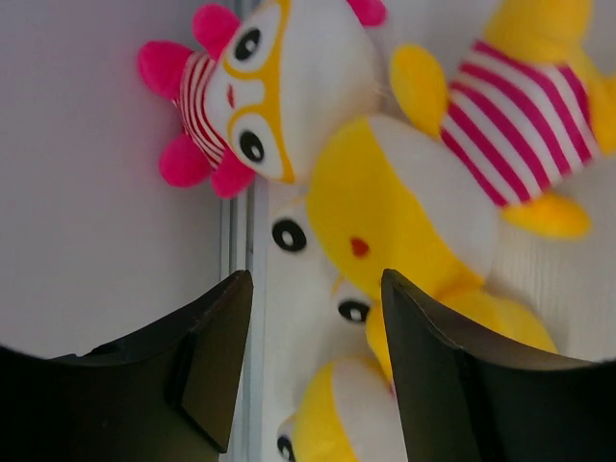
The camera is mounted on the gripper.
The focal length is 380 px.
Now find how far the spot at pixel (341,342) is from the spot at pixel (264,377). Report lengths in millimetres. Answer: Estimated: 82 mm.
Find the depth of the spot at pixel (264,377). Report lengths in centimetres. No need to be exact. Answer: About 32 cm from the camera.
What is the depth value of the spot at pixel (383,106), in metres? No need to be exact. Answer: The depth is 0.20 m.
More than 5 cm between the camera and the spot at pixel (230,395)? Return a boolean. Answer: True
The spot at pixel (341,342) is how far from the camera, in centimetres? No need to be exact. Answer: It's 29 cm away.
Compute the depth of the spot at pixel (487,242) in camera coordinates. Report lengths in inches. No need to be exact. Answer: 8 in, roughly.
